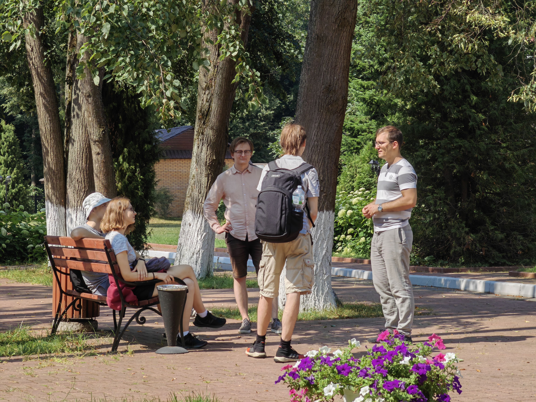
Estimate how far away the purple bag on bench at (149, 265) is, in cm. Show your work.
Endpoints: (130, 268), (170, 262)
True span ~ 38.1 cm
Span in the image = sqrt((170 - 130)**2 + (268 - 262)**2) = 40 px
Focal length ~ 1180 px
Depth = focal length * true span / span in the image = 1180 * 38.1 / 40 = 1124.0 cm
